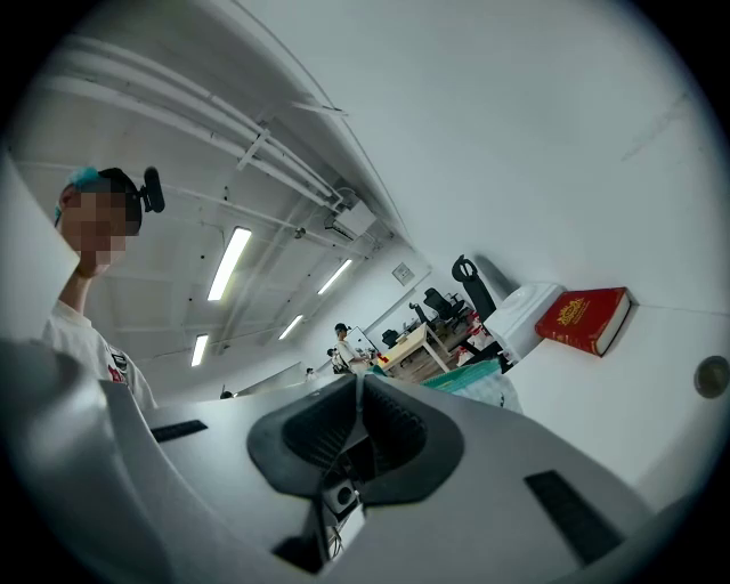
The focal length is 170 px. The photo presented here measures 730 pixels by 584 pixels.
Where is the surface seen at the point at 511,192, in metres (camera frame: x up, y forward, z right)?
(0.290, 0.377, 0.436)

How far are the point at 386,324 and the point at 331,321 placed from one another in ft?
5.917

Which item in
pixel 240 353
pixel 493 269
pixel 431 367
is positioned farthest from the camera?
pixel 240 353

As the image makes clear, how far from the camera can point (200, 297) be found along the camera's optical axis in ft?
8.576

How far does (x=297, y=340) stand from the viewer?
20.006 feet

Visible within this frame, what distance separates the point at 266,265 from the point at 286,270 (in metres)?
0.674

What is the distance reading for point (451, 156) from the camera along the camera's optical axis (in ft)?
1.564

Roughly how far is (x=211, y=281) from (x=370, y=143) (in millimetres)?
3379

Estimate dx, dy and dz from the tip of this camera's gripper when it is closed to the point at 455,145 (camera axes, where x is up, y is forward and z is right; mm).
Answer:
(505, 302, 295)

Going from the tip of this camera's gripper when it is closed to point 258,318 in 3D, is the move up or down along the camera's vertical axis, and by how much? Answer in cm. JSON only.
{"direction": "down", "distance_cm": 73.7}

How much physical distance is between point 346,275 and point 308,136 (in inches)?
157.19

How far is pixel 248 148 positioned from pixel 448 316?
14.120ft

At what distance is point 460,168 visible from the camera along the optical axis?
1.622 feet

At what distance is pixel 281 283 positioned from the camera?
407.7 cm

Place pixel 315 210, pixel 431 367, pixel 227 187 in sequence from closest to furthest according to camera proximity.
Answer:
pixel 227 187 < pixel 315 210 < pixel 431 367

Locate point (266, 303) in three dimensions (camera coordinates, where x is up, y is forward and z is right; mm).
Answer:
(-344, 4273, -2559)

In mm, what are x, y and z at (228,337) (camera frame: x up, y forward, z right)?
(-1239, 3931, -3606)

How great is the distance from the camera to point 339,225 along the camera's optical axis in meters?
2.879

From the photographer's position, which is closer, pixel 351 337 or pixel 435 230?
pixel 435 230

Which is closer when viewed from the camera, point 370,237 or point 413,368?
point 413,368

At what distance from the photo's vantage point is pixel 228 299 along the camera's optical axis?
10.620 feet

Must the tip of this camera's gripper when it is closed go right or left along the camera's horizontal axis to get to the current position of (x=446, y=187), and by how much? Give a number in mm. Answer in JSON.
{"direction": "right", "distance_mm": 396}

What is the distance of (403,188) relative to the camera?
1.212 metres

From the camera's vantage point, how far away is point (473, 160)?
403 mm

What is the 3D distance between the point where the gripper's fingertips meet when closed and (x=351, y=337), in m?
5.532

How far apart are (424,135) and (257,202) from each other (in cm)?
263.2

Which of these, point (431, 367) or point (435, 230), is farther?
point (431, 367)
